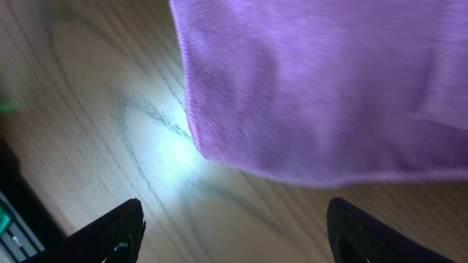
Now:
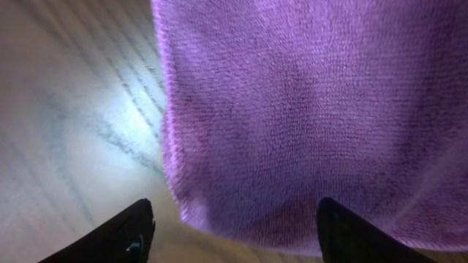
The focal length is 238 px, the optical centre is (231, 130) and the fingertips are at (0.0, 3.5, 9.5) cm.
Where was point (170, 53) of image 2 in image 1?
[186, 46]
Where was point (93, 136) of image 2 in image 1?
[144, 115]
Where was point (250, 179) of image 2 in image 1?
[240, 118]
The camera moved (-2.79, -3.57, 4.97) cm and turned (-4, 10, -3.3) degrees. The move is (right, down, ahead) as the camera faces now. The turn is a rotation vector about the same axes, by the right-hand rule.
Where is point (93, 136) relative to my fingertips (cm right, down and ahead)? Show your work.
Match in image 1: (144, 115)
Lens distortion: small
With the camera's turn undone = (144, 115) rotated by (4, -10, 3.3) degrees = (94, 89)
Disparity in y = 89 - 136 = -47 px
Pixels from centre = 89 - 130 = -41 px
Depth = (focal length * move down - pixels from centre * move ahead) / disparity = (238 * (-3.57) - (-41) * 4.97) / (-47) = (-849.66 - (-203.77)) / (-47) = -645.89 / (-47) = 13.7 cm
Right of the camera = (x - centre x) * depth / focal length = (93 - 231) * 13.7 / 238 = -7.9 cm
Down from the camera = (y - centre y) * depth / focal length = (136 - 130) * 13.7 / 238 = 0.3 cm
From the fingertips = (right, down, depth) - fingertips = (-7.9, 0.3, 13.7) - (0.0, 3.5, 9.5) = (-7.9, -3.2, 4.2) cm
If I closed now, would that point be between the fingertips? no
